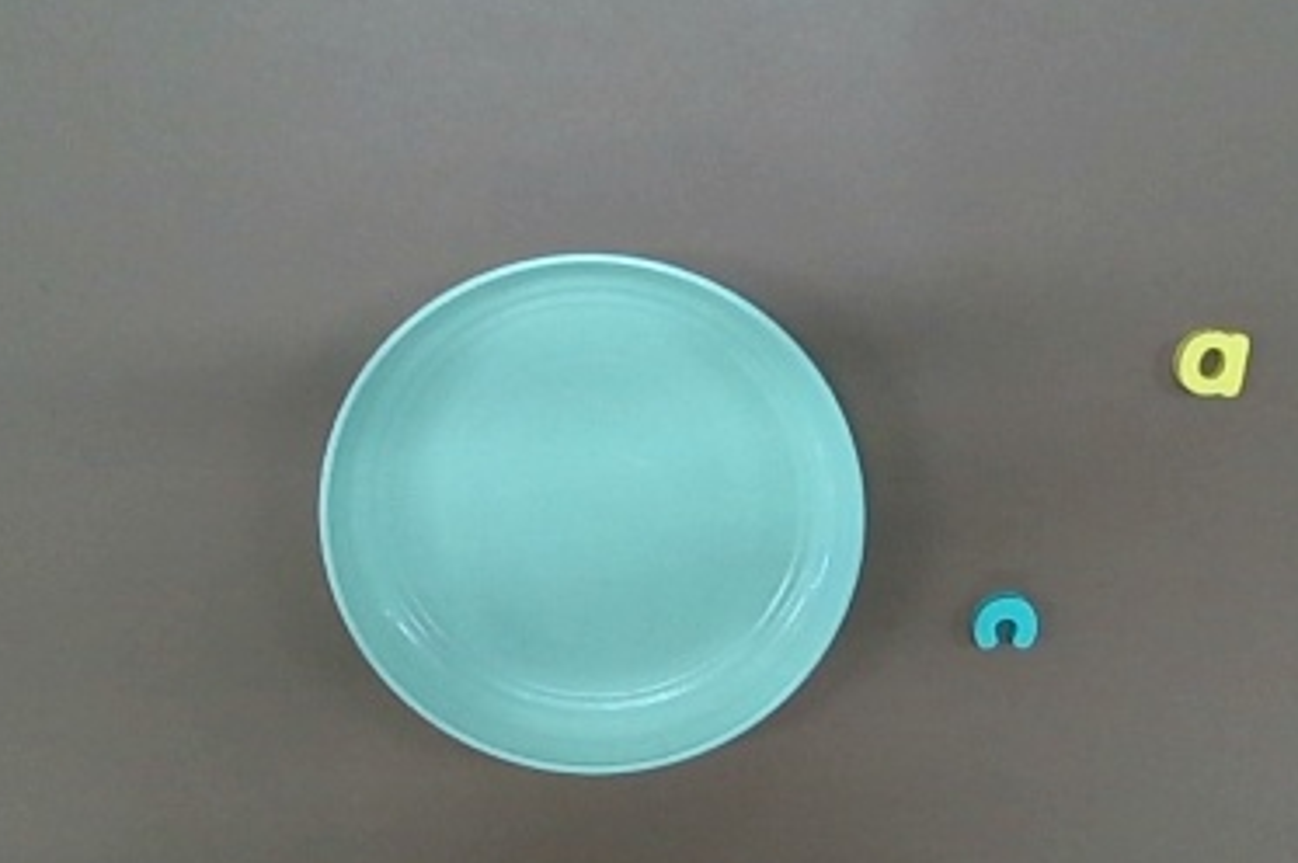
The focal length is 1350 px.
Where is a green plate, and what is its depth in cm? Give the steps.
Position in the image: (593, 471)
Edges: (321, 513), (861, 513)
Size in pixels = 861 - 321 = 540 px
True size ~ 19.5 cm
Distance from the camera = focal length * true size / size in pixels = 1350 * 19.5 / 540 = 48.8 cm
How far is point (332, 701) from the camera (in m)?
0.530
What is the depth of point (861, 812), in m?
0.550
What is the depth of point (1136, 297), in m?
0.499
